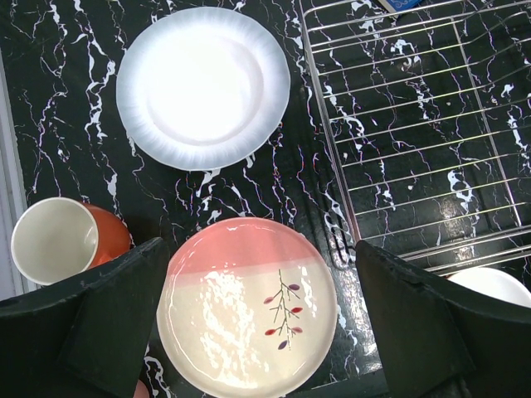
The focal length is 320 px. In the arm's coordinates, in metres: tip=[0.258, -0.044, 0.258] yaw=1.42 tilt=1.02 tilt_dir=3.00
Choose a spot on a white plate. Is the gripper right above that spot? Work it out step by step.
White plate: pixel (203, 80)
Spot straight below the gripper: (266, 249)
Offset right in the picture ≈ -0.084 m
Offset up in the picture ≈ 0.212 m
Picture right, in the arm's axes = (cos(yaw), sin(yaw)) = (cos(1.42), sin(1.42)) = (0.150, 0.989)
Picture up, in the arm's axes = (-sin(yaw), cos(yaw)) = (-0.989, 0.150)
Move = offset right × picture right + offset up × picture up = -0.084 × (0.150, 0.989) + 0.212 × (-0.989, 0.150) = (-0.222, -0.051) m
Goal = tip + move = (0.258, -0.044) + (-0.222, -0.051) = (0.036, -0.095) m
Distance to move = √((-0.222)² + (-0.051)²) = 0.228 m
Lined up (within 0.02 m)? 0.228 ≥ 0.02, so no
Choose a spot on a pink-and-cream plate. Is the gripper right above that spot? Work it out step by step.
Pink-and-cream plate: pixel (247, 311)
Spot straight below the gripper: (266, 249)
Offset right in the picture ≈ -0.020 m
Offset up in the picture ≈ -0.073 m
Picture right, in the arm's axes = (cos(yaw), sin(yaw)) = (cos(1.42), sin(1.42)) = (0.150, 0.989)
Picture up, in the arm's axes = (-sin(yaw), cos(yaw)) = (-0.989, 0.150)
Move = offset right × picture right + offset up × picture up = -0.020 × (0.150, 0.989) + (-0.073) × (-0.989, 0.150) = (0.069, -0.031) m
Goal = tip + move = (0.258, -0.044) + (0.069, -0.031) = (0.327, -0.075) m
Distance to move = √(0.069² + (-0.031)²) = 0.076 m
Lined up (within 0.02 m)? 0.076 ≥ 0.02, so no
